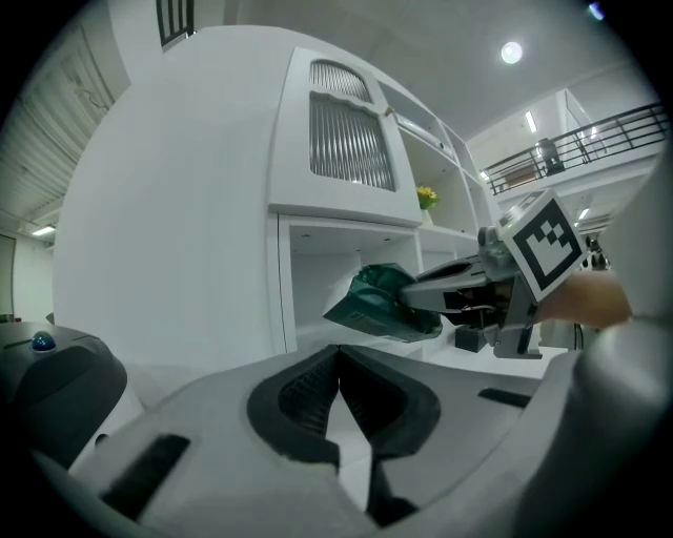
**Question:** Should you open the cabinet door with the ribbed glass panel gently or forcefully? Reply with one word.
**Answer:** Gently

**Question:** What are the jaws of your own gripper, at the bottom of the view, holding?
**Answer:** Nothing

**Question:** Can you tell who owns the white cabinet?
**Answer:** No, I can't tell who owns the cabinet from this photo.

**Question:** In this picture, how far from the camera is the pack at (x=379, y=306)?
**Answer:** Estimated at 6.9 inches.

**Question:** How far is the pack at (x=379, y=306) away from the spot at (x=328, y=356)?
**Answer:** About 3.9 inches.

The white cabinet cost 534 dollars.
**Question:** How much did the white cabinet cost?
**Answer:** The white cabinet cost 534 dollars.

